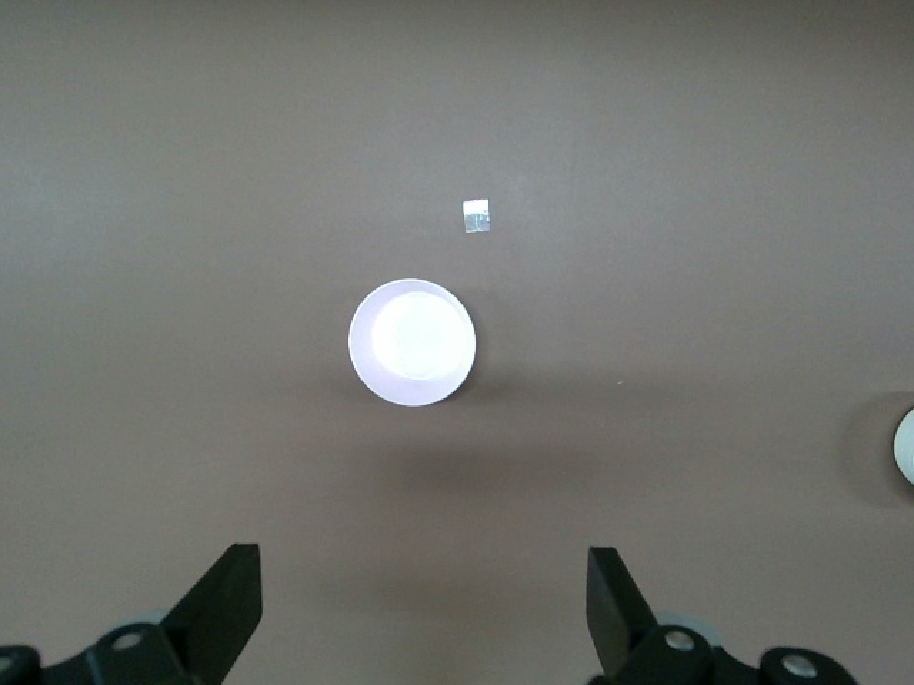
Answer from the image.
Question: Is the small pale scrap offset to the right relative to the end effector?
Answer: Yes.

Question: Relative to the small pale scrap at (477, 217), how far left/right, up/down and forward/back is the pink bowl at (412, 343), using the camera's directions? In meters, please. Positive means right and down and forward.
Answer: -0.065, +0.121, +0.023

